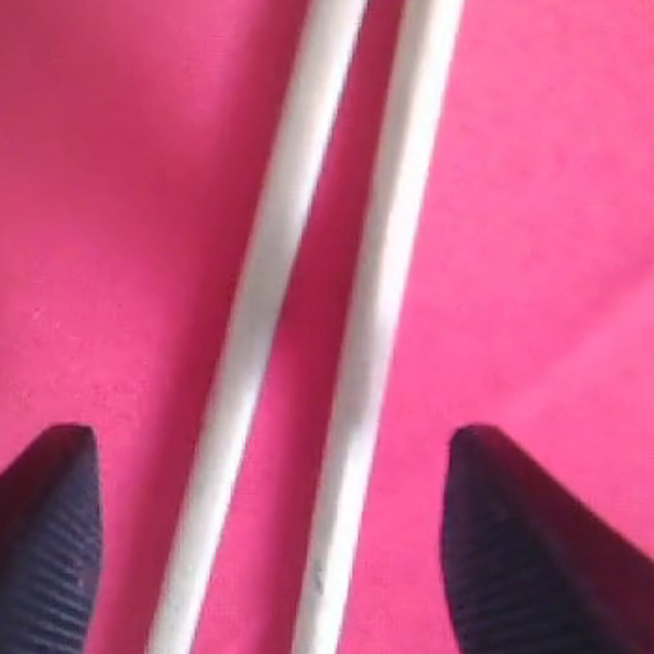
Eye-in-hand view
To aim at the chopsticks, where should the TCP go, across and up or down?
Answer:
Adjust 0.6 inches to the right and 1.4 inches up.
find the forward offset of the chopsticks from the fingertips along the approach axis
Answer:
0.6 inches in the pointing direction.
